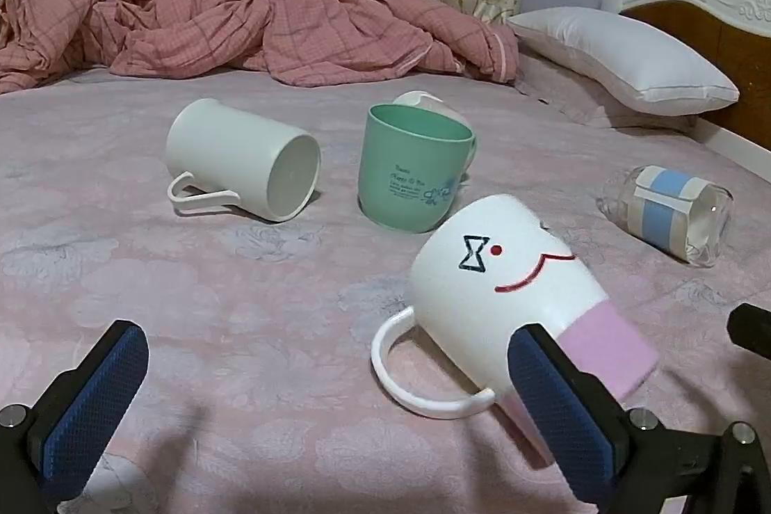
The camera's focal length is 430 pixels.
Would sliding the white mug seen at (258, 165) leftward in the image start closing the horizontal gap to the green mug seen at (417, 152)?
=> no
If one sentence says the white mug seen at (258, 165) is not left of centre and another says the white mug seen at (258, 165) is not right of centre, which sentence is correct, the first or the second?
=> the second
